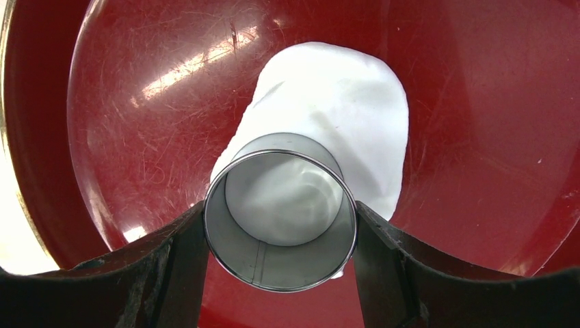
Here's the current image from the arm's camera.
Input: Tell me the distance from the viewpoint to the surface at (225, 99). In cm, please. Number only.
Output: 16.0
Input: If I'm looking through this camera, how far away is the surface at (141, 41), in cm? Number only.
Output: 14.9
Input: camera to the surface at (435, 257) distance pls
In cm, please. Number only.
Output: 8.1
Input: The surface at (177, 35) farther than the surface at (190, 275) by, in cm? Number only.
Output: 4.4
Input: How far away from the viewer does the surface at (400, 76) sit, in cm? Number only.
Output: 15.6
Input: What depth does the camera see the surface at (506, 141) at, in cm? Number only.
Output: 16.8
